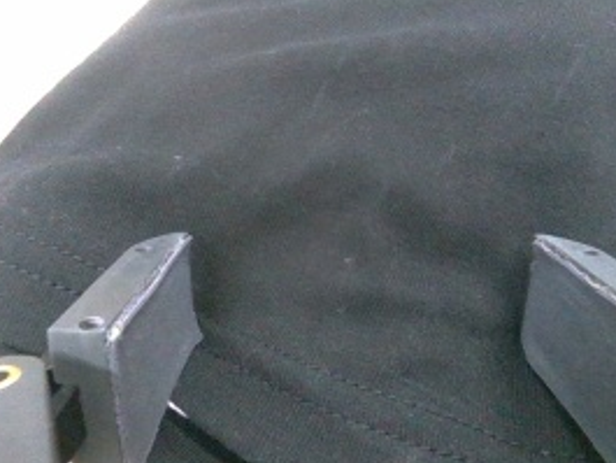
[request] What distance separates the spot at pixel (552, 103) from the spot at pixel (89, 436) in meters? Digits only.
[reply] 0.152
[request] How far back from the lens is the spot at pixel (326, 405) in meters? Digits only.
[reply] 0.092
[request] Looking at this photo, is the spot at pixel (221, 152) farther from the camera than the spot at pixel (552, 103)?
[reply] nope
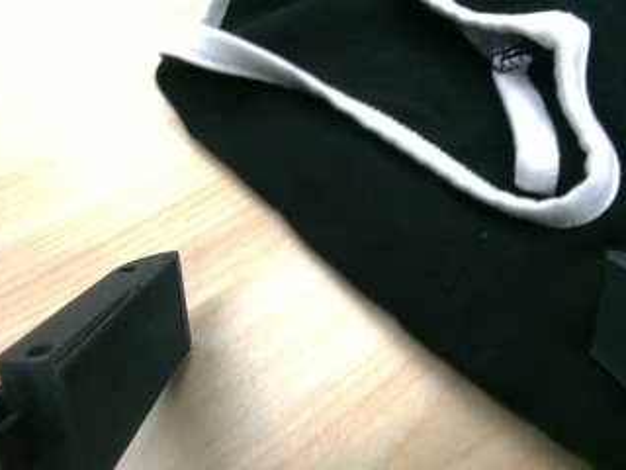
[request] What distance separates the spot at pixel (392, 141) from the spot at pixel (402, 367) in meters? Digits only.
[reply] 0.062
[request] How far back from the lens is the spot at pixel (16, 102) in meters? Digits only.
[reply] 0.146
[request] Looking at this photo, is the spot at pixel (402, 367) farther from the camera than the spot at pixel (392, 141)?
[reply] nope
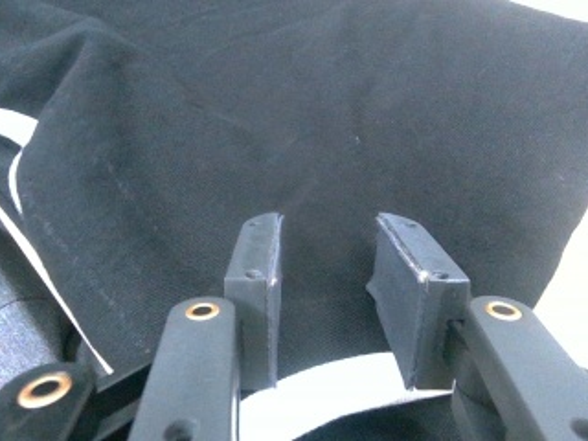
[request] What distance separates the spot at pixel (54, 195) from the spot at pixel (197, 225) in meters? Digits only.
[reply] 0.065
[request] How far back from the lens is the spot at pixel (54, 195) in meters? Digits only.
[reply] 0.174
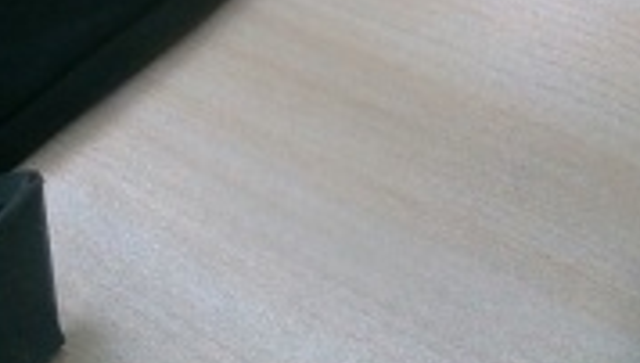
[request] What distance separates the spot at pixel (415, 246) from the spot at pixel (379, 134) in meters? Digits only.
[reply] 0.020
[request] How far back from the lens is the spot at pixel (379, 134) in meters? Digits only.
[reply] 0.121
